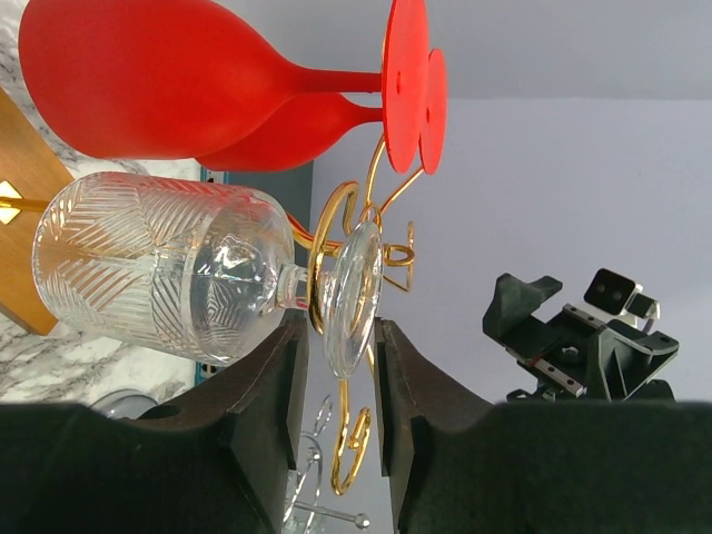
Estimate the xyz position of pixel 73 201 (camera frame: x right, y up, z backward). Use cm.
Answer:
(-10.2, 2.5, -15.4)

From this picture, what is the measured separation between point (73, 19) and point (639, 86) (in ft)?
2.571

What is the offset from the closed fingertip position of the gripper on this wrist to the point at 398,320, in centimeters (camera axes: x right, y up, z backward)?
(8.3, -7.7, -71.2)

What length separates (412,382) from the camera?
89 millimetres

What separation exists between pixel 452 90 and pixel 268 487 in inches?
32.22

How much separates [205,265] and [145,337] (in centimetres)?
3.8

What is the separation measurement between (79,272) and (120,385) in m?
0.423

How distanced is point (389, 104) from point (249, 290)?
0.087m

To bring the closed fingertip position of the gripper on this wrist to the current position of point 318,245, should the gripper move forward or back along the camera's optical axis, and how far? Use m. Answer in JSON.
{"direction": "back", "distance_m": 0.020}

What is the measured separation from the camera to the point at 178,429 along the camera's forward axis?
0.143ft

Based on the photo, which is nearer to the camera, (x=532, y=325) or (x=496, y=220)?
(x=532, y=325)

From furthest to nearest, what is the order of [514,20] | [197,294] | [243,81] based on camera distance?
[514,20]
[243,81]
[197,294]

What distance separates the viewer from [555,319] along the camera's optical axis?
1.481ft

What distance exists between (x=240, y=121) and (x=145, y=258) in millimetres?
89

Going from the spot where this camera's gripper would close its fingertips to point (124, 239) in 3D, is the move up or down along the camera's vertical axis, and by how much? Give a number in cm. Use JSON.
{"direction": "up", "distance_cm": 3.0}

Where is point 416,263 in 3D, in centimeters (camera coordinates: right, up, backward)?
(11.0, 1.8, -84.8)

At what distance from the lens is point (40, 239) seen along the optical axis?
150 mm

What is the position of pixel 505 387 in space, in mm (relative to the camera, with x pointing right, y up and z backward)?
(269, -213, -802)

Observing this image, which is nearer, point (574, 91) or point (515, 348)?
point (515, 348)

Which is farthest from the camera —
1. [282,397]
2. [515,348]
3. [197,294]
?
[515,348]

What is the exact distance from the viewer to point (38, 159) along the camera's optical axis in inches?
14.22

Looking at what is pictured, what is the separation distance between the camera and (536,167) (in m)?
0.780

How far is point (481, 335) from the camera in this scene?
2.666ft

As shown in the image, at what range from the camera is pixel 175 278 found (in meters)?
0.139

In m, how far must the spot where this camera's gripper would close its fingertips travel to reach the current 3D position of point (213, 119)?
0.115

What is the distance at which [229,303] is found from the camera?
0.478ft

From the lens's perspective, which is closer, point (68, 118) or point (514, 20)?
point (68, 118)
